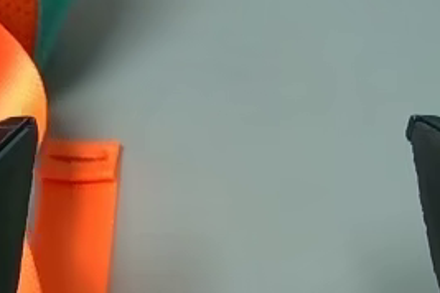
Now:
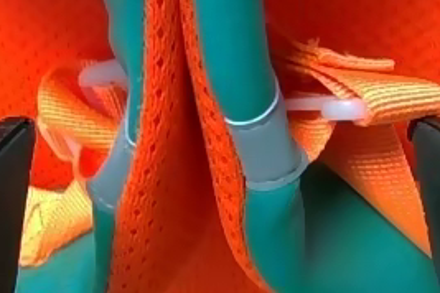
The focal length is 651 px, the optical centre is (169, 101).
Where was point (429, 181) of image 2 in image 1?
on the gripper
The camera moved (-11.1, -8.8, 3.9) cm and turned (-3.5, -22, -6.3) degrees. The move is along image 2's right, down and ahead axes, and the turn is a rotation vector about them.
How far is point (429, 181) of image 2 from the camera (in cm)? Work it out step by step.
Match in image 1: it moves with the camera, so can't triangulate
Estimated depth: about 11.5 cm
